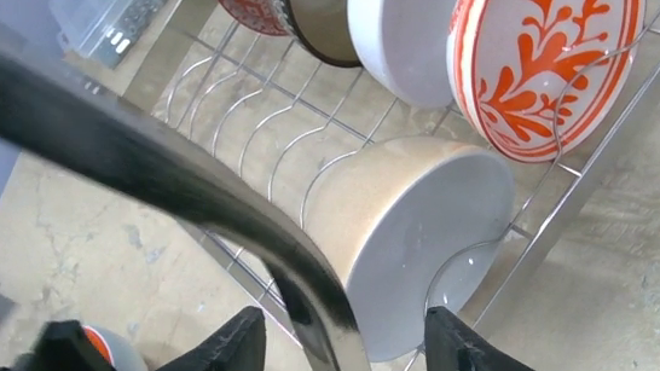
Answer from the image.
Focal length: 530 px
Q1. how far is the beige bowl seen at (414, 200) in front of gripper along the direction its pointing
A1. Around 7.3 centimetres to go.

Q2. the flower-patterned bowl seen at (545, 15) less than 38 centimetres from the end effector fingertips
A2. yes

Q3. sideways move needed to align with the beige bowl seen at (414, 200)?
A3. Maybe 2.8 centimetres right.

